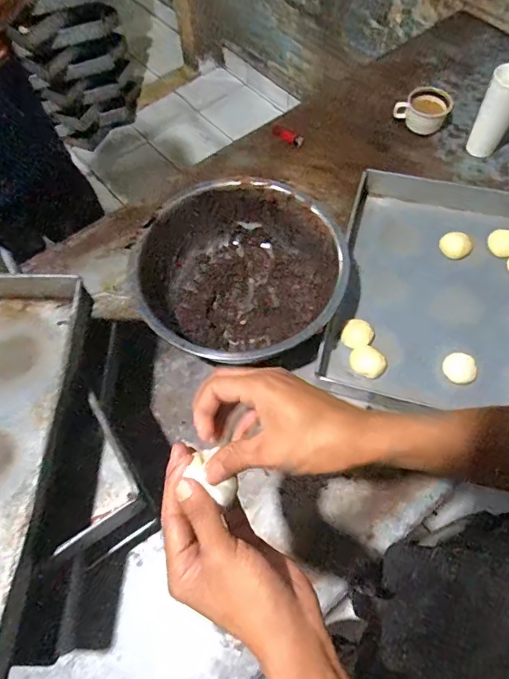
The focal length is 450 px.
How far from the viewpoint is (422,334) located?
80.5 cm

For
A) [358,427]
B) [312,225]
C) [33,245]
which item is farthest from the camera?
[33,245]

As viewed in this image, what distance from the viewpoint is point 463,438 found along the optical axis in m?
0.335

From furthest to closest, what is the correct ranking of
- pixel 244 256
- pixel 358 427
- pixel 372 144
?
pixel 372 144 → pixel 244 256 → pixel 358 427

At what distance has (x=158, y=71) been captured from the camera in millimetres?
2346

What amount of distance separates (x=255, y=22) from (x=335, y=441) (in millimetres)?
2154

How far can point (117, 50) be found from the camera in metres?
2.106

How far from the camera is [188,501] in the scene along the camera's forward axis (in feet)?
1.088

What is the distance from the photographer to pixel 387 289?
2.760 ft

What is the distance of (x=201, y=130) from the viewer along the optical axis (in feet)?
7.011

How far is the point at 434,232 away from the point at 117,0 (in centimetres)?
220.5

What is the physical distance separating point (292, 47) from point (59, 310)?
70.77 inches

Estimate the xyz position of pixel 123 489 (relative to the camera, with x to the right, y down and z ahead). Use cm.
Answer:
(-16.9, 19.3, 58.0)

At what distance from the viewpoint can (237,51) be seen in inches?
84.12

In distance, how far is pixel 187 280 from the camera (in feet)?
2.784

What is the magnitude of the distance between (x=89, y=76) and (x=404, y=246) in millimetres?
1785

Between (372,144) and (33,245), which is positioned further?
(33,245)

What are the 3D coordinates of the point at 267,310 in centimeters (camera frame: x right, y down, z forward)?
(2.5, -5.4, 83.4)

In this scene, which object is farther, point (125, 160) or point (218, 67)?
point (218, 67)

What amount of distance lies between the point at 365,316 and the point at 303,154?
410 millimetres

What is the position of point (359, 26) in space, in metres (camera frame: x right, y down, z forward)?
(0.371, -1.105, 1.586)

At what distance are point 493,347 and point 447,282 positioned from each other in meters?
0.144

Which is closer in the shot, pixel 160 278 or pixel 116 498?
pixel 116 498
